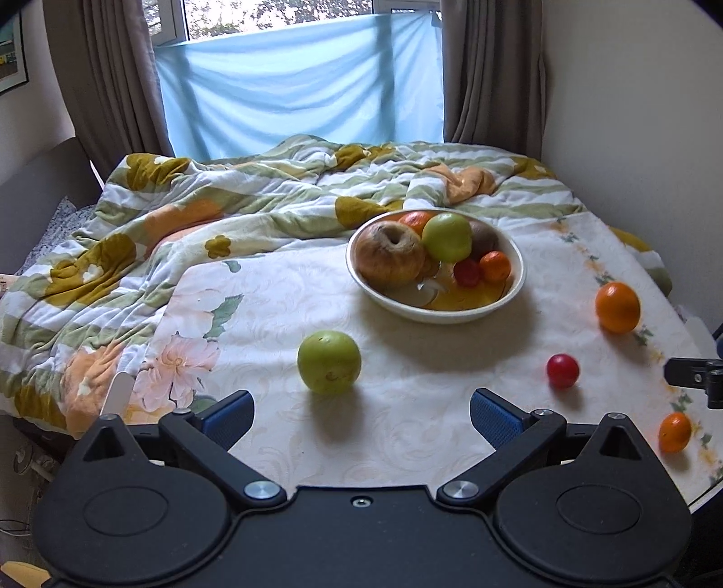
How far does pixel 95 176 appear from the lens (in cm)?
112.3

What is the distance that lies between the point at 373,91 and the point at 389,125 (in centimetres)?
18.2

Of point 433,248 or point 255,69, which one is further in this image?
point 255,69

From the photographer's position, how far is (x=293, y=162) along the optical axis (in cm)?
103.1

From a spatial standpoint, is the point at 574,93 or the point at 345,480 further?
the point at 574,93

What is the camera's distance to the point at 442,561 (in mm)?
43

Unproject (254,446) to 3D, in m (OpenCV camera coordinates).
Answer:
(-0.084, 0.102, 0.242)

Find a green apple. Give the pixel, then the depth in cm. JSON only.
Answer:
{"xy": [328, 361], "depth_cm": 24.9}

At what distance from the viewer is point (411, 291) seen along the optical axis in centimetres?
34.4

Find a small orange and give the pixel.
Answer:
(673,432)

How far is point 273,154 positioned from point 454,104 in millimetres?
787

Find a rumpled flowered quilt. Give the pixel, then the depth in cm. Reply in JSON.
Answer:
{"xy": [203, 198], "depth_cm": 80.9}

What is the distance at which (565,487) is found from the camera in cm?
5.5

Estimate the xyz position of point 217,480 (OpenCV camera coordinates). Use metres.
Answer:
(-0.032, 0.036, 0.064)

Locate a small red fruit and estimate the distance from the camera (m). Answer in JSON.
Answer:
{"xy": [562, 371], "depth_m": 0.247}

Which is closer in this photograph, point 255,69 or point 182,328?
point 182,328

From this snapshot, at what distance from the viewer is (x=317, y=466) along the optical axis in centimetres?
22.9

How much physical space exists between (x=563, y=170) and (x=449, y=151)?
1.557 ft

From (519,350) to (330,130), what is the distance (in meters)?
1.408

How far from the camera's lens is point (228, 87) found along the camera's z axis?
1.155 m

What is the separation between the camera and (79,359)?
21.35 inches

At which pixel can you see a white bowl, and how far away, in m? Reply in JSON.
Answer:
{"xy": [514, 290], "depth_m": 0.296}
